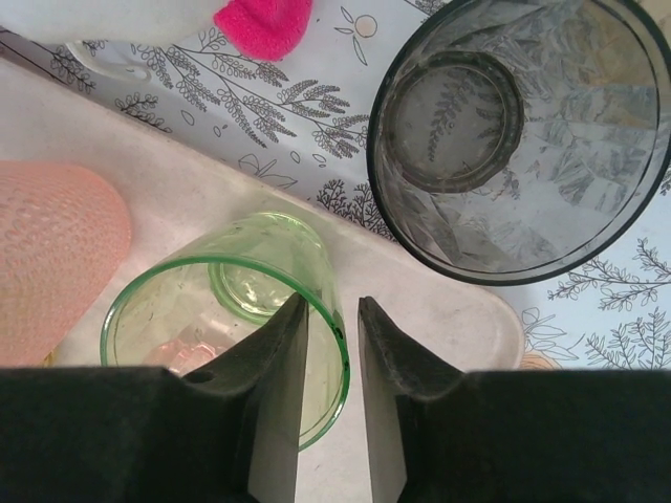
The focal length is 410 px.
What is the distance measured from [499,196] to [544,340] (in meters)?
0.081

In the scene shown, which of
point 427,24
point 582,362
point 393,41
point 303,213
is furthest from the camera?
point 582,362

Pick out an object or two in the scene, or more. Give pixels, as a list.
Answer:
- grey glass (520, 135)
- green glass (188, 314)

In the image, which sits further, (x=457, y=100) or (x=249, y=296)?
(x=249, y=296)

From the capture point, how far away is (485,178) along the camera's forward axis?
17.4 centimetres

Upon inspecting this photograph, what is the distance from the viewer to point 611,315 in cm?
20.1

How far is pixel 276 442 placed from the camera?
8.1cm

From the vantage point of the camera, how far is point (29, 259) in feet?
0.382

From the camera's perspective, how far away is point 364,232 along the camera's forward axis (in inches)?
7.17

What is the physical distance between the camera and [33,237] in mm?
120

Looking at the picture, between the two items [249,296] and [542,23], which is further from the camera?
[249,296]

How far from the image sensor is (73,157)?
0.176 m

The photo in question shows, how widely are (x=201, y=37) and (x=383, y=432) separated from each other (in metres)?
0.158

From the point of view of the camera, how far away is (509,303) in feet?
0.652

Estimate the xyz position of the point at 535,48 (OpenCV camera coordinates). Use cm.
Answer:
(6.4, -6.5, 13.1)

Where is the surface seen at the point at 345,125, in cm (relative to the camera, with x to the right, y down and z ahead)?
(0.3, -5.2, 17.2)

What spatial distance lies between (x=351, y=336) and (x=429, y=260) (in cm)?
10.6

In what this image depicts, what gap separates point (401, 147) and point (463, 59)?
0.133 feet
